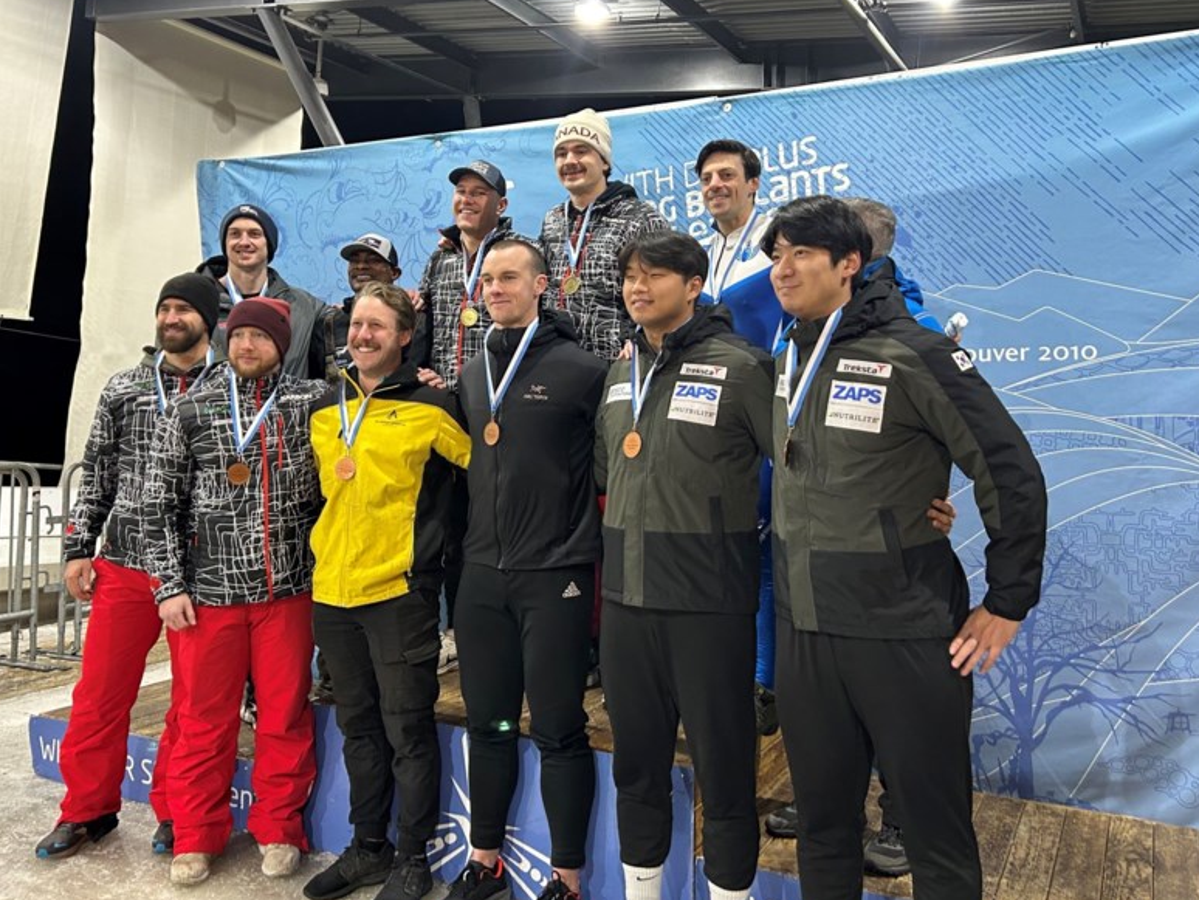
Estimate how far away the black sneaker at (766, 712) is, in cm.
298.0
